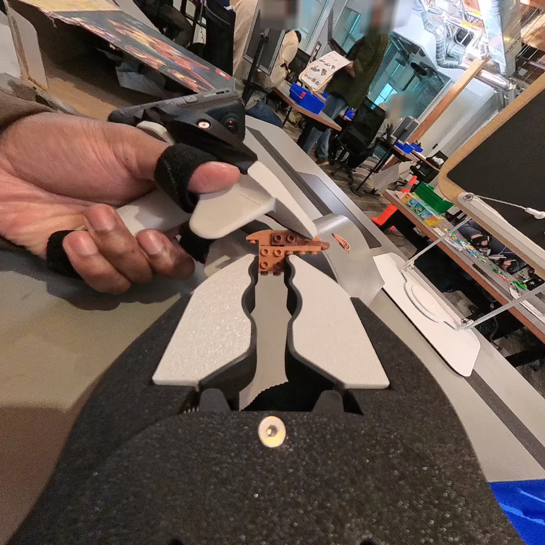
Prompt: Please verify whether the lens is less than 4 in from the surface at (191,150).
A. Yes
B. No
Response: B. No

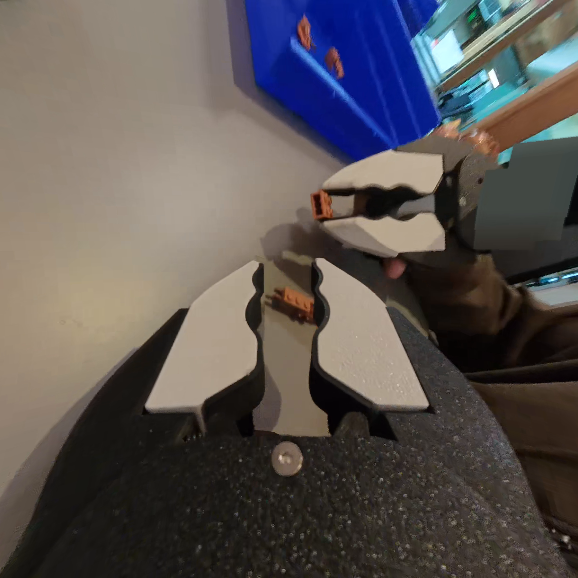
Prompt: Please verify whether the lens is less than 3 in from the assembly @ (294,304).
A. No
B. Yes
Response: A. No

